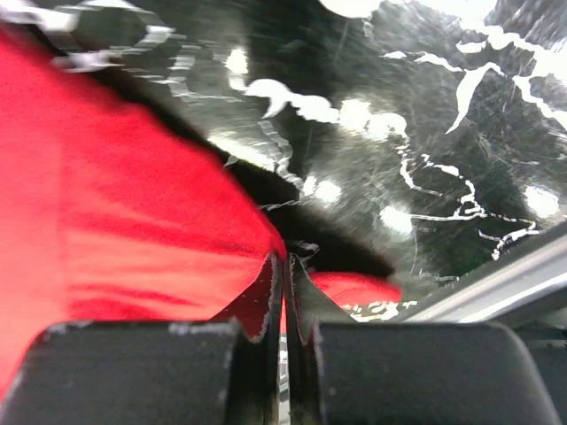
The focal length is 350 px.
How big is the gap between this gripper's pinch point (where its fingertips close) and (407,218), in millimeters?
58

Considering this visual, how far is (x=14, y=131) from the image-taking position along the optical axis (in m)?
0.118

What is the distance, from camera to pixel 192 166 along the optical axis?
0.130 metres

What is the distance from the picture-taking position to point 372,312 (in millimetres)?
224

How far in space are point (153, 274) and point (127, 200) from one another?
0.053 m

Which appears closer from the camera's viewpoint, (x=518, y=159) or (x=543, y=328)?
(x=518, y=159)

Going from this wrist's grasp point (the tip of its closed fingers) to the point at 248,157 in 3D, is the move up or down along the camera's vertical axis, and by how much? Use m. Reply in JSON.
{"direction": "up", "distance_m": 0.041}

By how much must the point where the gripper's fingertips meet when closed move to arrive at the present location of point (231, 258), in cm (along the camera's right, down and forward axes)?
(-2.4, 0.0, 1.2)

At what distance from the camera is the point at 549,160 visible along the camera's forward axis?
0.408 ft

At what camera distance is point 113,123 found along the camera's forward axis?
0.382ft

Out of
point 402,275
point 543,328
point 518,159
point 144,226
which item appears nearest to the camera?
point 518,159

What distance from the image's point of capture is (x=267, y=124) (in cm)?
11.9

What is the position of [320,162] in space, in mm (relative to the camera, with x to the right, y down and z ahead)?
(12, -20, 130)

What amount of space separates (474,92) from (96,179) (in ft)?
0.449

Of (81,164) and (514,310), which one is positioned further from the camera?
(514,310)

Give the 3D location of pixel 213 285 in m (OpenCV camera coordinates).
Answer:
(-0.039, 0.036, 0.183)

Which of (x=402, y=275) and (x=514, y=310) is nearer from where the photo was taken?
(x=402, y=275)

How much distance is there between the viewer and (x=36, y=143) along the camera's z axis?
12.2 cm

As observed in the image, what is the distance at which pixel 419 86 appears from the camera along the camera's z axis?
105 mm

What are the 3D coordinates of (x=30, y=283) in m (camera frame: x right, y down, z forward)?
(-0.144, 0.038, 0.192)

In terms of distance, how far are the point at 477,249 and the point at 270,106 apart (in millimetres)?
122

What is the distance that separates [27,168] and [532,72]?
175mm

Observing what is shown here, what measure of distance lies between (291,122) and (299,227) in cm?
5.6

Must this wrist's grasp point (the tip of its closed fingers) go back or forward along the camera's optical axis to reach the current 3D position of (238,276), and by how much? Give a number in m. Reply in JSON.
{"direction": "forward", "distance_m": 0.024}

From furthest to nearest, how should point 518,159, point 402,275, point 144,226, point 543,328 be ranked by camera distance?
1. point 543,328
2. point 402,275
3. point 144,226
4. point 518,159

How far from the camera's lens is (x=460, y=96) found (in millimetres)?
107
